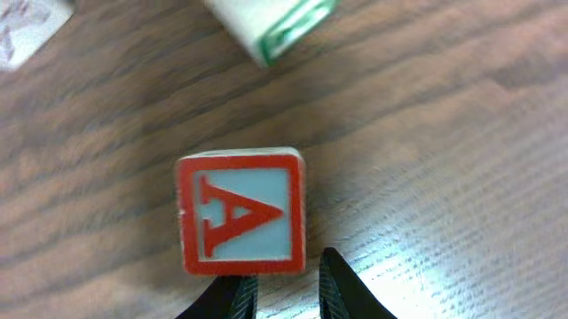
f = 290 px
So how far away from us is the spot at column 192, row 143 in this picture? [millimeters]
98
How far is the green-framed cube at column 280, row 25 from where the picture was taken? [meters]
0.070
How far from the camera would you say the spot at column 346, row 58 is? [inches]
3.8
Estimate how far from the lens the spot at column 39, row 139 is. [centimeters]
9.9
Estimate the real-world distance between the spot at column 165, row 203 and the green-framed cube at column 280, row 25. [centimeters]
7.0
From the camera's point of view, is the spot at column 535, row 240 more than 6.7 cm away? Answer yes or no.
yes
